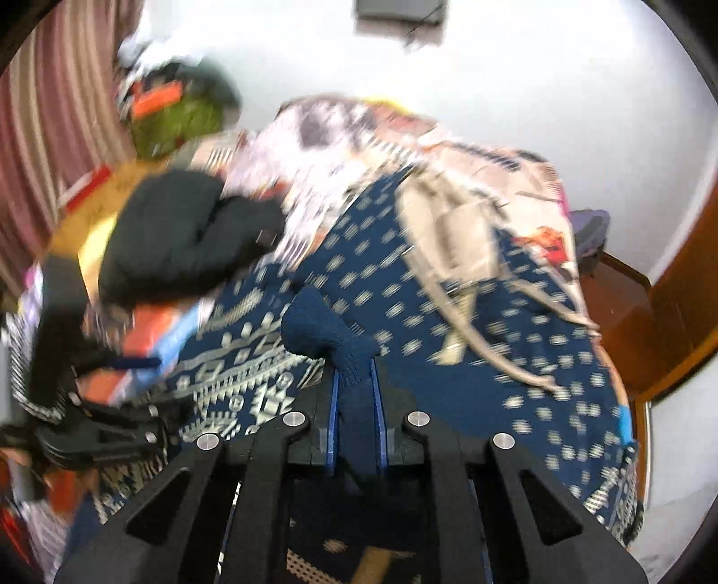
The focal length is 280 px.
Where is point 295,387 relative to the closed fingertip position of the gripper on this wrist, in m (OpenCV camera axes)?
(-0.044, 0.033, 0.077)

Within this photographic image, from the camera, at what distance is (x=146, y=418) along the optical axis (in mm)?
136

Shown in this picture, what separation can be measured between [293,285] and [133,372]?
20.7cm

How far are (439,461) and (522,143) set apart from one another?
1493 millimetres

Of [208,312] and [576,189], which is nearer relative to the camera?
[208,312]

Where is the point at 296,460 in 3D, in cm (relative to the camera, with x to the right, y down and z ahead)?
(-1.4, 4.2, 6.3)

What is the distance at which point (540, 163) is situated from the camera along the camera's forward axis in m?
0.53

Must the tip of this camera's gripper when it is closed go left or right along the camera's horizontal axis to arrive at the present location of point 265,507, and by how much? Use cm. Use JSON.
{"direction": "left", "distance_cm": 1.9}

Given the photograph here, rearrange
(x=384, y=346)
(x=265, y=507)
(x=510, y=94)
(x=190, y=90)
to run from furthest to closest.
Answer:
(x=190, y=90)
(x=510, y=94)
(x=384, y=346)
(x=265, y=507)

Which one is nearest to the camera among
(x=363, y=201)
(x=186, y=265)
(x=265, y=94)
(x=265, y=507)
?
(x=265, y=507)

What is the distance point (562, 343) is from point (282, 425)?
0.23 meters

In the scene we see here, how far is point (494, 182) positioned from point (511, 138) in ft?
2.91

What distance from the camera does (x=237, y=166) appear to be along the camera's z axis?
0.50 meters

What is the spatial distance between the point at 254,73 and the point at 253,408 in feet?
5.44

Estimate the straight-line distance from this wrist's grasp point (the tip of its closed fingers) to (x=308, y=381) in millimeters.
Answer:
92

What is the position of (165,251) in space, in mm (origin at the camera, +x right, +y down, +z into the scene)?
(-209, -52, 261)

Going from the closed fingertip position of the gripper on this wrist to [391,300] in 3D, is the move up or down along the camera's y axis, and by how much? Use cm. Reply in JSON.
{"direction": "up", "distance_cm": 3.4}

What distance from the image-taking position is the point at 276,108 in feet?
4.08

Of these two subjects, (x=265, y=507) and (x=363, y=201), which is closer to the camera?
(x=265, y=507)

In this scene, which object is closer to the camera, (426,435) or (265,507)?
(265,507)

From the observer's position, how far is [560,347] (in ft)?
0.59

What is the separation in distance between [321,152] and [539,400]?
1.722ft

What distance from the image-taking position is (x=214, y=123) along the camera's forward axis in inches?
50.14

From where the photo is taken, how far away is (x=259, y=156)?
48.2 centimetres

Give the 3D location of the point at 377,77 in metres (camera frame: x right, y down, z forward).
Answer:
(0.131, -1.045, 1.008)

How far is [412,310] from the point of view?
0.23 metres

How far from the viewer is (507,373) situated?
179 mm
